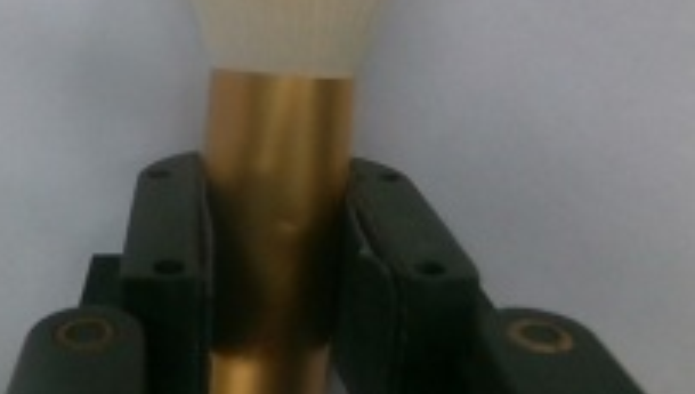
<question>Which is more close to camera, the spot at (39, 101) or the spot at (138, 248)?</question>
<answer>the spot at (138, 248)</answer>
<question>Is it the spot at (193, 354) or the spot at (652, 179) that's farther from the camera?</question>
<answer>the spot at (652, 179)</answer>
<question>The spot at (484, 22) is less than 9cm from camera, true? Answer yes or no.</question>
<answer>no</answer>
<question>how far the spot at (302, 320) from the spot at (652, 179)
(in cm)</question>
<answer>approximately 6.0cm</answer>
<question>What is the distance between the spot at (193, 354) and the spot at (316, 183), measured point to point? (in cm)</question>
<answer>approximately 2.4cm</answer>
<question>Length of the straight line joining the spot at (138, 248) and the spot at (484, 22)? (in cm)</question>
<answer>approximately 6.2cm</answer>
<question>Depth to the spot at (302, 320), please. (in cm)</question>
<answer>approximately 8.8cm</answer>
